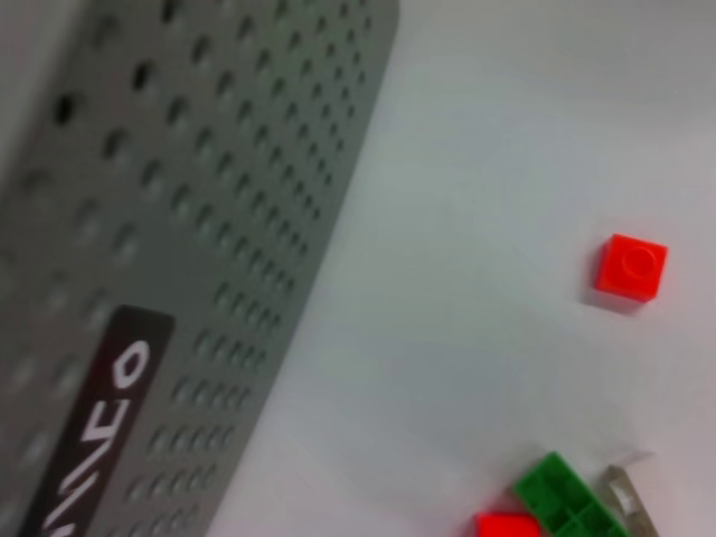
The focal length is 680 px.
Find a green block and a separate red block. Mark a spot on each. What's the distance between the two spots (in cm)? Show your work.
Green block: at (557, 498), depth ≈ 18.7 cm
Separate red block: at (632, 262), depth ≈ 19.6 cm
Offset across the image ≈ 6.9 cm
Depth offset = 19.6 - 18.7 = 0.9 cm
Straight-line distance = √(offset across the image² + depth offset²) = √(6.9² + 0.9²) = 7.0 cm
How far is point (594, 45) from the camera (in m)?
0.221
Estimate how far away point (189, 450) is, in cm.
15.2
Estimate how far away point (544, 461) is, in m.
0.187
